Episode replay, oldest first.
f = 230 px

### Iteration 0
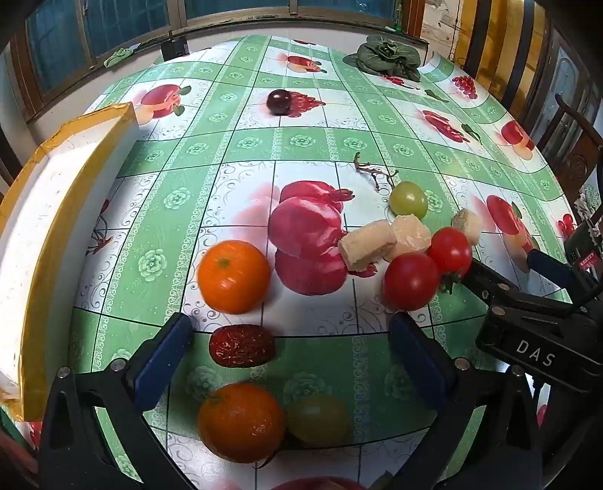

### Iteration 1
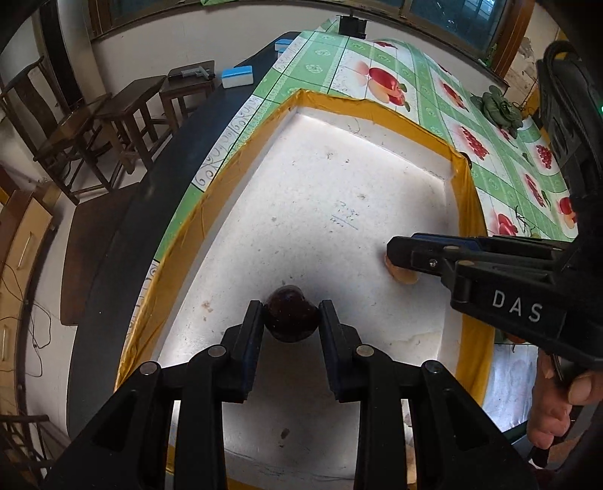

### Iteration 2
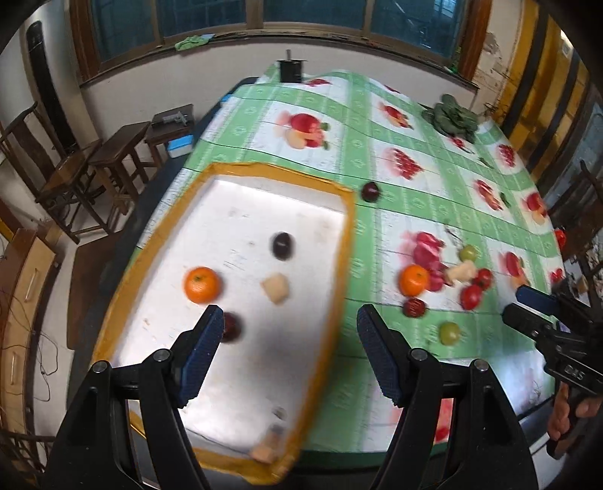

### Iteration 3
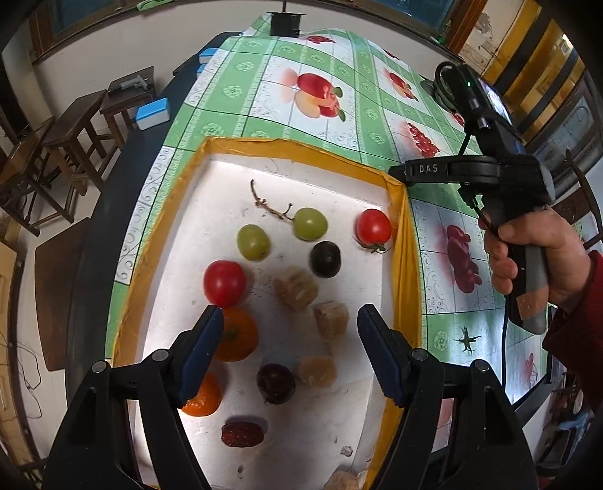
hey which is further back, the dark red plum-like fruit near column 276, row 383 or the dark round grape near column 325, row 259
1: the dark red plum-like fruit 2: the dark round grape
2
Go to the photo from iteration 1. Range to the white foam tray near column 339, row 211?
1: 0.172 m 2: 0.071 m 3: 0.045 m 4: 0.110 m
1
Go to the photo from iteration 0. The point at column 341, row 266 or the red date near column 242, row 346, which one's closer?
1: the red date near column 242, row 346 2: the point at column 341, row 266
1
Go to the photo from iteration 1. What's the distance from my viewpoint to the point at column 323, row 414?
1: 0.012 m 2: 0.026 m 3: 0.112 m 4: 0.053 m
3
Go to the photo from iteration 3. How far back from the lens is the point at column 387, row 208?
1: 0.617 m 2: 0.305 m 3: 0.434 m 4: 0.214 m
4
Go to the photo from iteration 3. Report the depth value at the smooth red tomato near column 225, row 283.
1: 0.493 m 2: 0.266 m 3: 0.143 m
3
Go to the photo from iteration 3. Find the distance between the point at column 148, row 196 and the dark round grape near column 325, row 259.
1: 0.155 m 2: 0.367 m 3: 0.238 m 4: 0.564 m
1
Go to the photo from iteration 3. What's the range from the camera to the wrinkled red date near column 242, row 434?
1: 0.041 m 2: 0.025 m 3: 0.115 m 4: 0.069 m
3
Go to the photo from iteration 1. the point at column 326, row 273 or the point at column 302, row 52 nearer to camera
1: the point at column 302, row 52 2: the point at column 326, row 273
2
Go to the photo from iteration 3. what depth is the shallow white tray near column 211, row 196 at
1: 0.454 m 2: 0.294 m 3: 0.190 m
3
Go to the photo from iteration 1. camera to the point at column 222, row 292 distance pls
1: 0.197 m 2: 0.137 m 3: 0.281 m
2
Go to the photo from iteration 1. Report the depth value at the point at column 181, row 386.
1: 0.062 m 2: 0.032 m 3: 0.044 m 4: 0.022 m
1
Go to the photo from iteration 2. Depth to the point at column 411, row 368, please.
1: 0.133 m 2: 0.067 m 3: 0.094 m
2
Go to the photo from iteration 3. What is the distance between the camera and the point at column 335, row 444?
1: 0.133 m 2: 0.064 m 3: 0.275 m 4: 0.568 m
1
